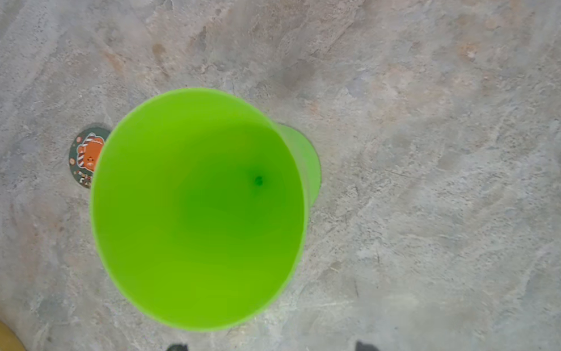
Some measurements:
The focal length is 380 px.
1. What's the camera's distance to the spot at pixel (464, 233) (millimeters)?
The spot at pixel (464, 233) appears at a camera distance of 281 millimeters.
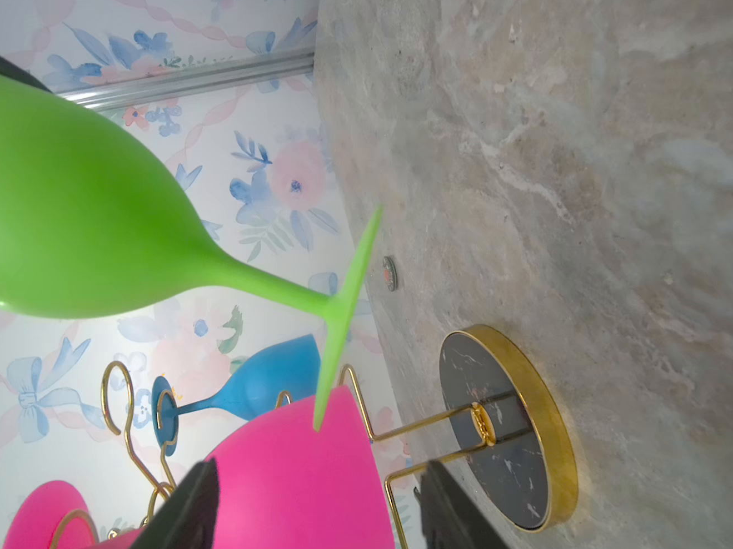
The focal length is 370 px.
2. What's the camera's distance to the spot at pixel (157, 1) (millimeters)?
The spot at pixel (157, 1) appears at a camera distance of 586 millimeters.
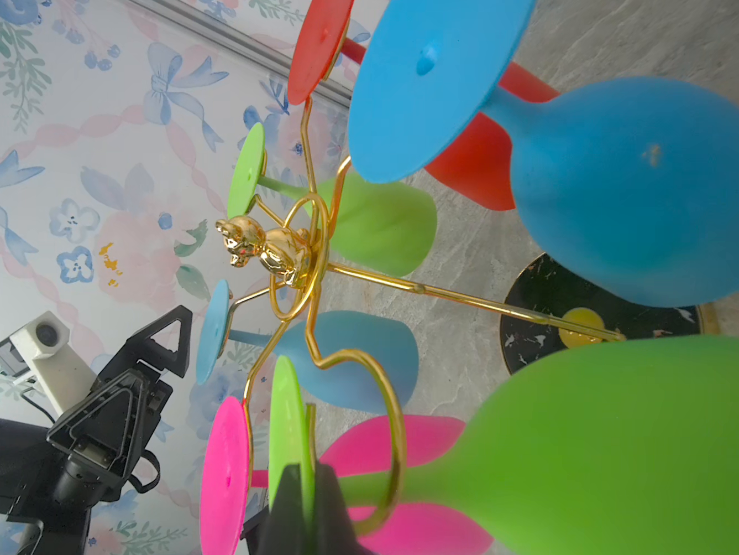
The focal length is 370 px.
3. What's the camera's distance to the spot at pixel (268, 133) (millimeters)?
The spot at pixel (268, 133) appears at a camera distance of 777 millimeters.
